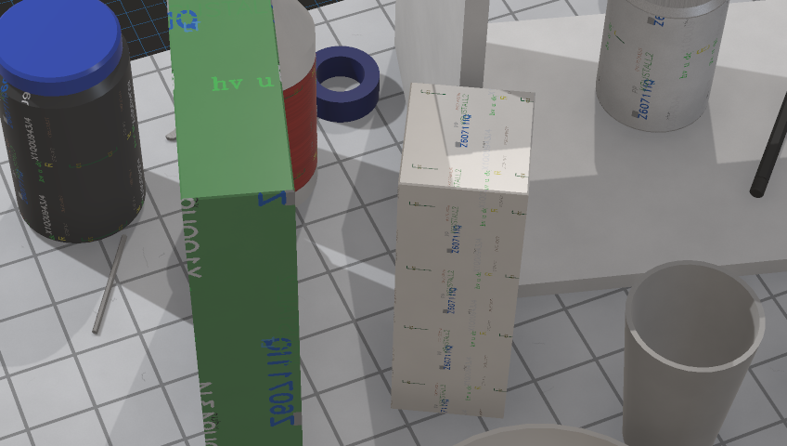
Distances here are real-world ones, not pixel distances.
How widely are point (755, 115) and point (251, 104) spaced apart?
470 mm

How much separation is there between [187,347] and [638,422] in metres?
0.27

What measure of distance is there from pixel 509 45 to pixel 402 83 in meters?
0.08

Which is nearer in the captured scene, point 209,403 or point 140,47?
point 209,403

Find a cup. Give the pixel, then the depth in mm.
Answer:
[691,334], 1076 mm

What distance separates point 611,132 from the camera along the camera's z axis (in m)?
1.24

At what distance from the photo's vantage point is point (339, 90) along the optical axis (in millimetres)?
1274

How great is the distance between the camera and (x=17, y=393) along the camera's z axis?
1.11 m

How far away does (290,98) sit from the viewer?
44.53 inches

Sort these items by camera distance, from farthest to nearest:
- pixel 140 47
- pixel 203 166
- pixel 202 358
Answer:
pixel 140 47
pixel 202 358
pixel 203 166

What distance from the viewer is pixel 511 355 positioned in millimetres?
1139

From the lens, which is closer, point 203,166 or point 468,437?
point 203,166

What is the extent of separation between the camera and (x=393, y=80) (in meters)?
1.28

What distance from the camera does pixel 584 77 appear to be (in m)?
1.27

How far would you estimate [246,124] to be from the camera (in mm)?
881

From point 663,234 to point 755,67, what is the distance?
6.42 inches

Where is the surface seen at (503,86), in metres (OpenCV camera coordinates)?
(0.072, -0.089, 1.262)

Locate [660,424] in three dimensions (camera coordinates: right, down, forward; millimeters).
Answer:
(145, 109, 1047)
